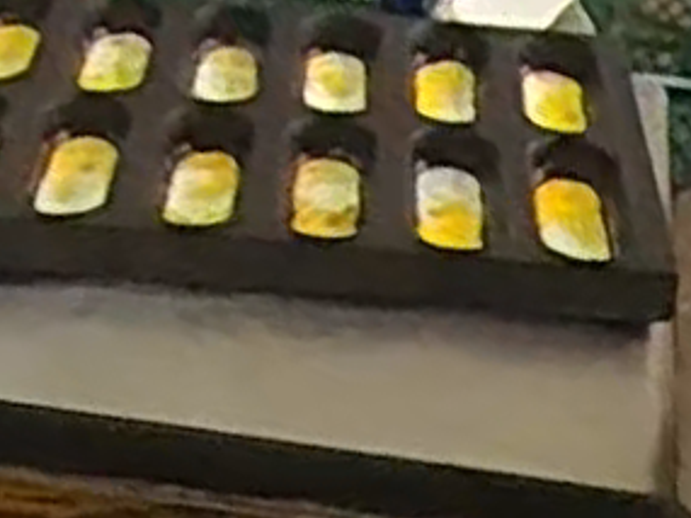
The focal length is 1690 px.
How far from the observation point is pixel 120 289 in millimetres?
1180

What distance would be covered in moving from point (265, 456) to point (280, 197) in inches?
12.17

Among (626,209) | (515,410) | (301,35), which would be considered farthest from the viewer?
(301,35)

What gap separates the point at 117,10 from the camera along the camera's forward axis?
4.783 feet

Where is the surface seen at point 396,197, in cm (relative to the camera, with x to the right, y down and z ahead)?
(3.8, -4.6, 127.4)

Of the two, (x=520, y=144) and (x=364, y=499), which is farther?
(x=520, y=144)

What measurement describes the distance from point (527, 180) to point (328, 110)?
186 mm

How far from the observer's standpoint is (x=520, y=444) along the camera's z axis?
44.36 inches

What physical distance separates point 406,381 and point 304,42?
44.9cm

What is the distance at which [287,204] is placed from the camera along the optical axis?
125.1cm

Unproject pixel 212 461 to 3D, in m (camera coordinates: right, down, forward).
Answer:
(-0.079, 0.120, 0.995)

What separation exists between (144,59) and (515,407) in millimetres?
501

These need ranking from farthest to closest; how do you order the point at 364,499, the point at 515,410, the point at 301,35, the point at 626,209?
the point at 301,35, the point at 626,209, the point at 515,410, the point at 364,499

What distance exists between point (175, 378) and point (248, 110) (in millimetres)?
294

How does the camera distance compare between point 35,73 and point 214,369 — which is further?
point 35,73

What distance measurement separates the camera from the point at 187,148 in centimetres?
132.6

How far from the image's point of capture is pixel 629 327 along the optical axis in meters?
1.196

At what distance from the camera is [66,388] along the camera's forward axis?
3.805 feet

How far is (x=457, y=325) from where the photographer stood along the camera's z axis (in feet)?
3.949

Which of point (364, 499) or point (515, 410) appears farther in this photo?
point (515, 410)

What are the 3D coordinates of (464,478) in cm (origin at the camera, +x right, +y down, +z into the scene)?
(7.1, 13.1, 100.0)

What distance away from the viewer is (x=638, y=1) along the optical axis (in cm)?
186.2

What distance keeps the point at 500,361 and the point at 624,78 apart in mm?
441
